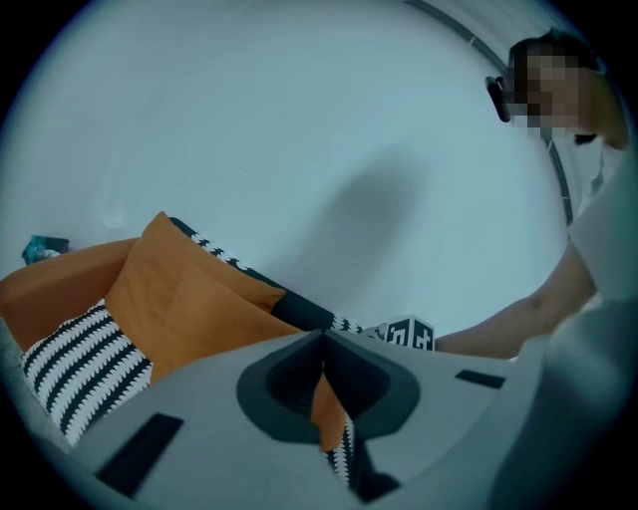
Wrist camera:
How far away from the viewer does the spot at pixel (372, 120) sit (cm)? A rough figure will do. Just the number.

39

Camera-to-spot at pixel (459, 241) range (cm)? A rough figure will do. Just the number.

47

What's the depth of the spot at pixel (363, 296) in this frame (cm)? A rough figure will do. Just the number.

52

